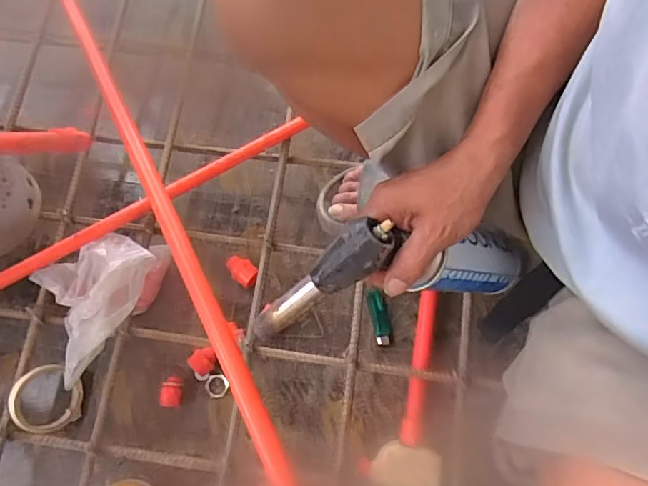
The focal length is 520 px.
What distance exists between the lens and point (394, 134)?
1.384 ft

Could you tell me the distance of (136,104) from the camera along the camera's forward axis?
95.8 centimetres

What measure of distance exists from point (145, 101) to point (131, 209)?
0.310m

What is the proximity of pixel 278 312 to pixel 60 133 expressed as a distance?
0.293 meters

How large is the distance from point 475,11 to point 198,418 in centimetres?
62.3

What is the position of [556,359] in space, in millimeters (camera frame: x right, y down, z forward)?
(187, 94, 415)

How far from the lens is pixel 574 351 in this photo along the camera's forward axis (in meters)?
0.404

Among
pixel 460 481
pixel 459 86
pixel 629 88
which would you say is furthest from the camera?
pixel 460 481

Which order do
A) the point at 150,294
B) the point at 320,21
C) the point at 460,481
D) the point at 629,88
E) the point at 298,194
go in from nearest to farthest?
the point at 629,88, the point at 320,21, the point at 460,481, the point at 150,294, the point at 298,194

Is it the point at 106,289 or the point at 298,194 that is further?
the point at 298,194

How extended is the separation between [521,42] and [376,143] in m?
0.133

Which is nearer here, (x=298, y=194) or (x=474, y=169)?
(x=474, y=169)

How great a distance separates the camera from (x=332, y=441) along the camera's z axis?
2.352 ft

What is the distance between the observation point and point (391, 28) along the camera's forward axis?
379mm

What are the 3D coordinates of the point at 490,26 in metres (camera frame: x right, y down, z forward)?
(0.129, -0.168, 0.400)

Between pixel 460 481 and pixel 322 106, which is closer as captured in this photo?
pixel 322 106

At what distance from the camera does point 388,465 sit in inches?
26.01

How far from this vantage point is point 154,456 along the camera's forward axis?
68.0cm

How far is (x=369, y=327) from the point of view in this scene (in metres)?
0.762

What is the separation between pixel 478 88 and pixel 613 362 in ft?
0.764

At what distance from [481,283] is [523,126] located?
169mm

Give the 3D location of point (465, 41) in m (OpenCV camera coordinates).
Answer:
(0.108, -0.154, 0.394)

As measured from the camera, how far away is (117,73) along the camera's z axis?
91.4 centimetres
